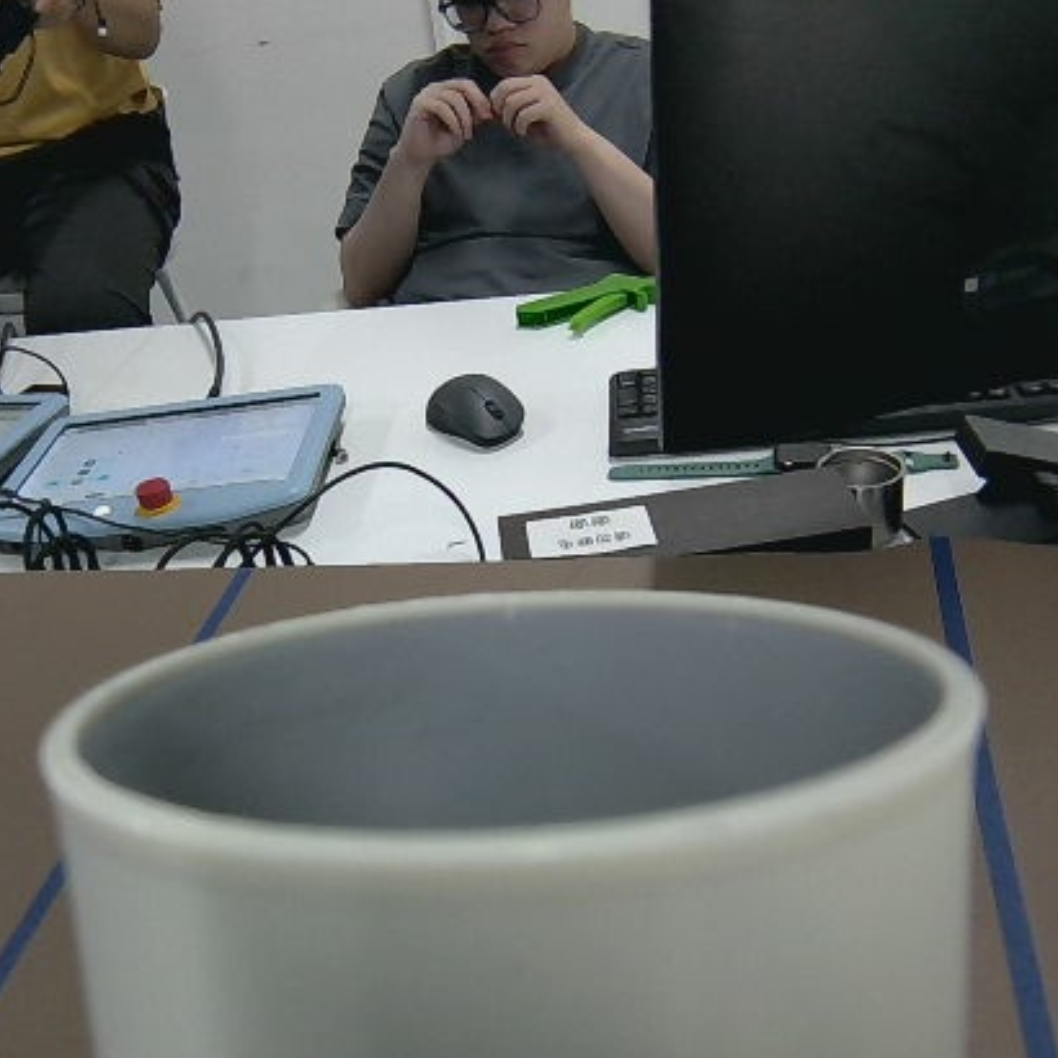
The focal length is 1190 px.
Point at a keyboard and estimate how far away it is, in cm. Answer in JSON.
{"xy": [625, 411], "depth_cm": 102.1}
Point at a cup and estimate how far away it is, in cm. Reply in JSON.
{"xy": [550, 907], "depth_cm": 9.2}
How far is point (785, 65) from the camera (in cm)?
57.8
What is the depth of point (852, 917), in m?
0.099
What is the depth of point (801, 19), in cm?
56.6
